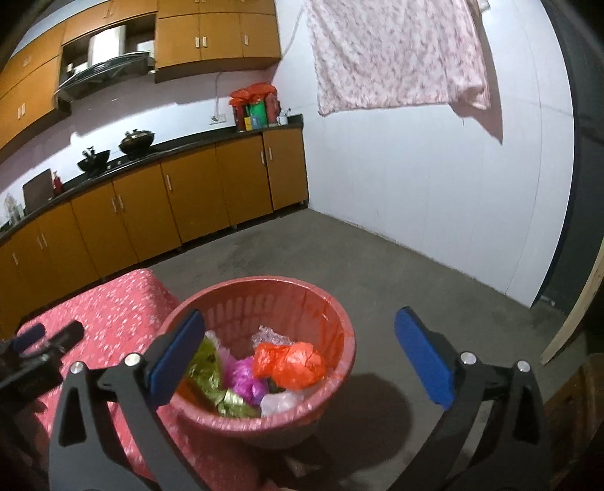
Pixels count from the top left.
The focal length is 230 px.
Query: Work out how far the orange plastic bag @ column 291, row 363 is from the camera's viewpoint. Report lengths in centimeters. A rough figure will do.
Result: Roughly 27 centimeters
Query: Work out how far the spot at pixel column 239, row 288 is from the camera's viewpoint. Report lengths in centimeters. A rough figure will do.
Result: Roughly 40 centimeters
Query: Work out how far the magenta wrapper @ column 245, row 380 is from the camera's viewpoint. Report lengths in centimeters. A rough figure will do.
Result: Roughly 30 centimeters
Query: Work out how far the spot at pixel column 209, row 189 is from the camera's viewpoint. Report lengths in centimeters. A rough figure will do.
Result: Roughly 157 centimeters
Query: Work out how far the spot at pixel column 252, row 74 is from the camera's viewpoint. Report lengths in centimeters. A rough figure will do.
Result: Roughly 185 centimeters
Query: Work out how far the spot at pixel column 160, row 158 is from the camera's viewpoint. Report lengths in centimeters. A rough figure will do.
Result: Roughly 128 centimeters
